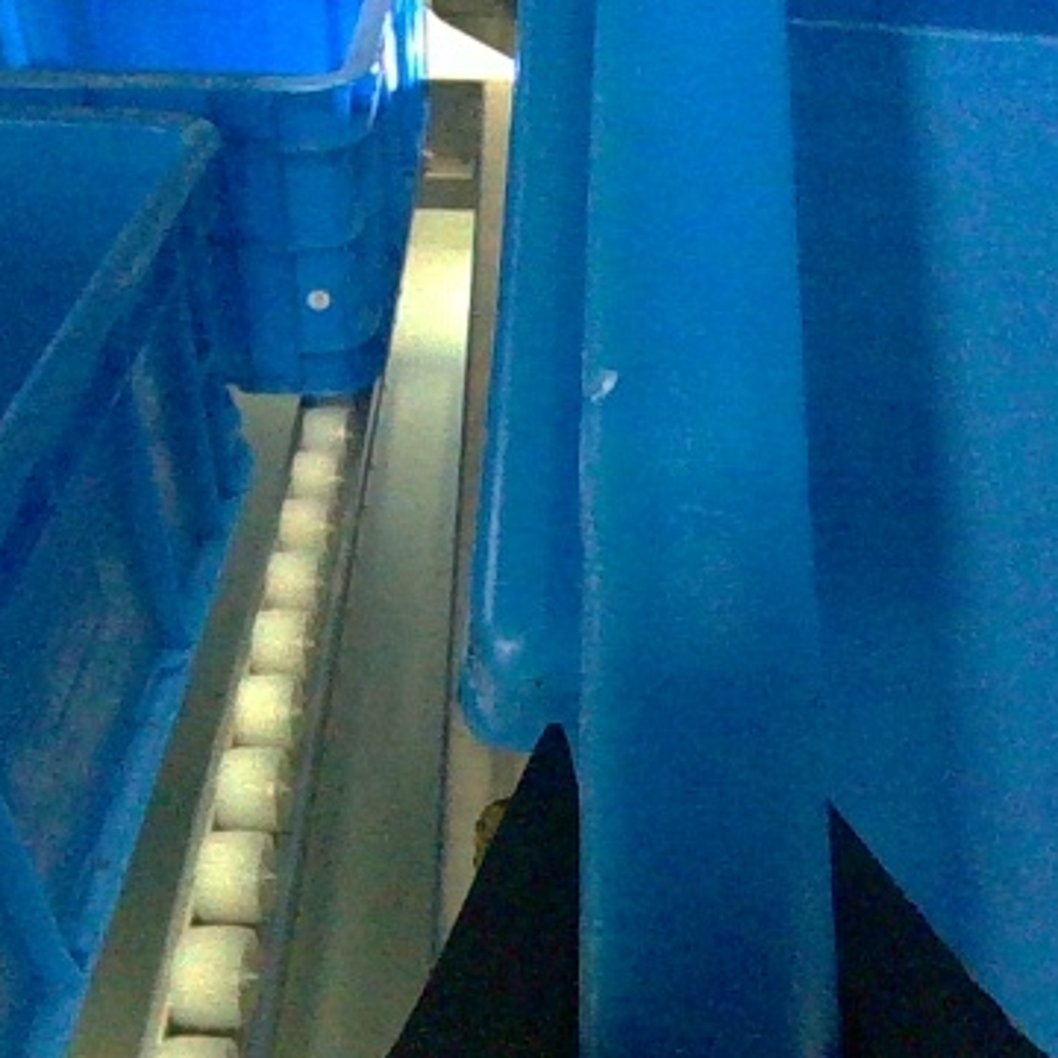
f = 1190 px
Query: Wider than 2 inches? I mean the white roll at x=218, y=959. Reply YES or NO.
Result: NO
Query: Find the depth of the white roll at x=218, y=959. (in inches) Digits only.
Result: 14.7
